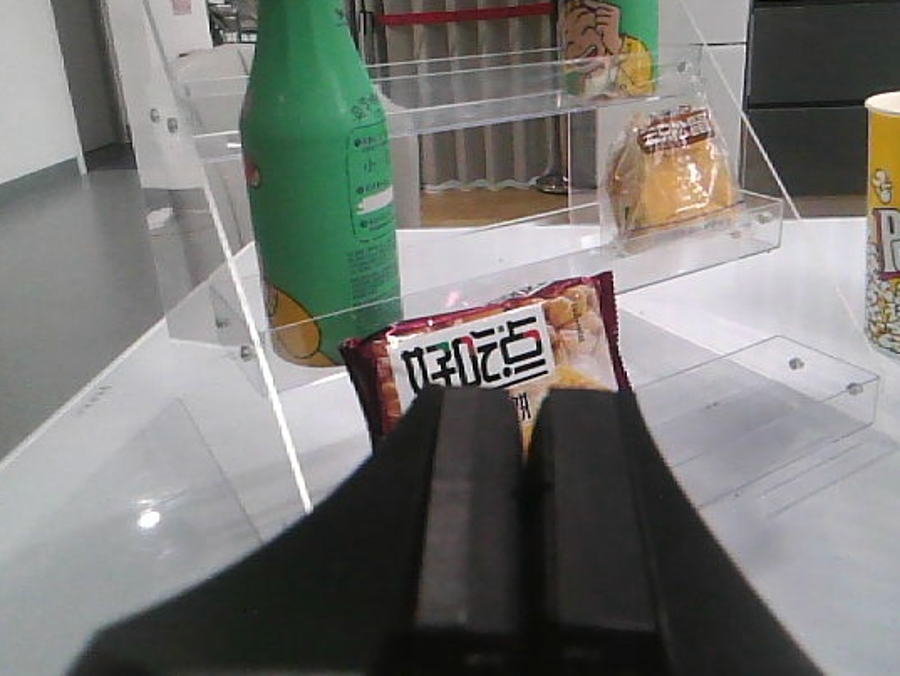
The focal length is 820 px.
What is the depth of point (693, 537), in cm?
8.3
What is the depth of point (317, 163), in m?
0.359
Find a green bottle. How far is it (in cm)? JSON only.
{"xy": [314, 119], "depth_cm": 35.4}
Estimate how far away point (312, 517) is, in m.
0.081
